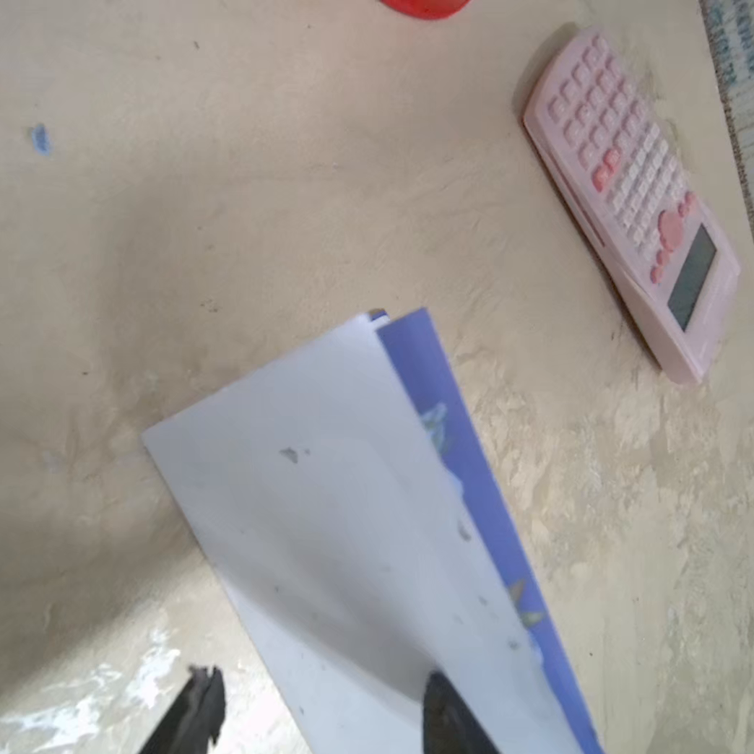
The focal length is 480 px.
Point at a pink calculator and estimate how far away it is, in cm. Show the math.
Pixel: (654, 232)
Edge pixels: (553, 60), (717, 344)
Size in pixels = √((717 - 553)² + (344 - 60)²) = 328 px
Real size ≈ 15.5 cm
Depth = focal length · real size / size in pixels = 480 · 15.5 / 328 = 22.7 cm
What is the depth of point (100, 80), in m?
0.119
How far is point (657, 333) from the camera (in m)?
0.233
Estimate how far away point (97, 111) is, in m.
0.118
